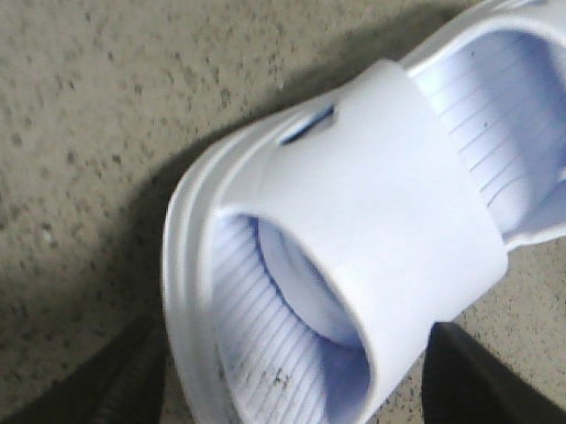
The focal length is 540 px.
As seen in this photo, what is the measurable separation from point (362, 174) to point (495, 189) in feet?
0.303

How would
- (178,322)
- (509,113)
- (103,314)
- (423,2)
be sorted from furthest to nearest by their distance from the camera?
(423,2) → (509,113) → (103,314) → (178,322)

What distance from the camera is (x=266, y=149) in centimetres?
16.3

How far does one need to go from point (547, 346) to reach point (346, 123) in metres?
0.226

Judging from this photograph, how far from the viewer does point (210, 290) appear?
14.7 centimetres

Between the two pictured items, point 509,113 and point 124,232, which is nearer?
point 124,232

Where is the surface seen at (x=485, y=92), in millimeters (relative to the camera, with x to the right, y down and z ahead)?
(87, -51, 231)

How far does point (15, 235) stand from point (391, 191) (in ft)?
0.369

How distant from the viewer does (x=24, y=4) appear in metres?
0.171

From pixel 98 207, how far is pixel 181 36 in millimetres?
73

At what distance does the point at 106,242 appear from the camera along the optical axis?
17.3 centimetres

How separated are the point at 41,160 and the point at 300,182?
0.256ft

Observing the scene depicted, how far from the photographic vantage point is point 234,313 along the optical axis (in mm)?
155

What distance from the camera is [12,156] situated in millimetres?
162

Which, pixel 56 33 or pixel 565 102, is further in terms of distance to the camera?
pixel 565 102

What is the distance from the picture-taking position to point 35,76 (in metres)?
0.169

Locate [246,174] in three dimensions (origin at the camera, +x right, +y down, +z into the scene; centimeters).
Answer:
(-1.1, -1.1, 15.7)

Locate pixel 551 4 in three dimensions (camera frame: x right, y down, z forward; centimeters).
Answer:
(11.4, -8.8, 22.8)

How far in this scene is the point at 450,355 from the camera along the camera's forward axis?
101 mm

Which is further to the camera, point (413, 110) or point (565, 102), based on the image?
point (565, 102)

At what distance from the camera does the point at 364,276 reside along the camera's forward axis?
16.2 cm

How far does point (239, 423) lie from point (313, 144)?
0.083 metres

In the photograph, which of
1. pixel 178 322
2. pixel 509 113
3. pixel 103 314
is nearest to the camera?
pixel 178 322
